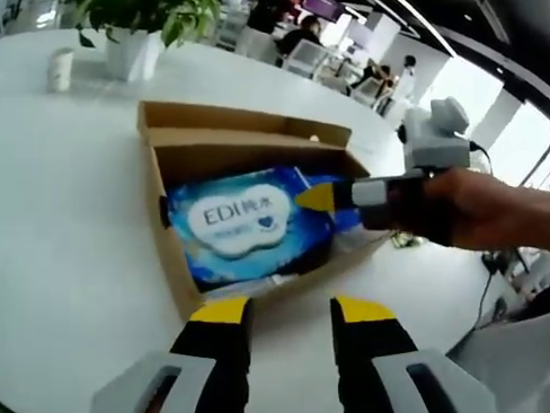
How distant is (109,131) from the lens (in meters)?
0.303

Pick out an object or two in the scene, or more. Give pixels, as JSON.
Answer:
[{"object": "white worktop", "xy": [28, 208]}, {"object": "potted plant", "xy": [145, 9]}, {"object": "small white cup", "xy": [60, 70]}]

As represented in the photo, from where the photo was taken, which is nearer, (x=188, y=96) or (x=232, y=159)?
(x=232, y=159)

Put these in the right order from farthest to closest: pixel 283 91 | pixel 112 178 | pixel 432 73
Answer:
pixel 432 73 > pixel 283 91 > pixel 112 178

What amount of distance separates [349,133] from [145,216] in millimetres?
325

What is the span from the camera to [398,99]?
3.554 m

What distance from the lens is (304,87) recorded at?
90.6 cm

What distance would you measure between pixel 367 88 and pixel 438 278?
3055mm

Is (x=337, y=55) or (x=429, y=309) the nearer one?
(x=429, y=309)

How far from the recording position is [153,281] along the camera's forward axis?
0.204m

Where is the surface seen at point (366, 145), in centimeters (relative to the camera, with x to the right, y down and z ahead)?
(29.4, -19.7, 71.2)

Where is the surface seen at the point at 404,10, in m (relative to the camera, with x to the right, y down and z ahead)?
(3.001, -4.694, 3.638)

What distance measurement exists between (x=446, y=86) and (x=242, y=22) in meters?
4.934

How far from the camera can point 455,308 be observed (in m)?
0.339

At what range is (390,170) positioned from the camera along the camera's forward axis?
25.55 inches

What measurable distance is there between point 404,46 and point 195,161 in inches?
284.70

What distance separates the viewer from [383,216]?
0.669 ft

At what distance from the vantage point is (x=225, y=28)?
7.632ft
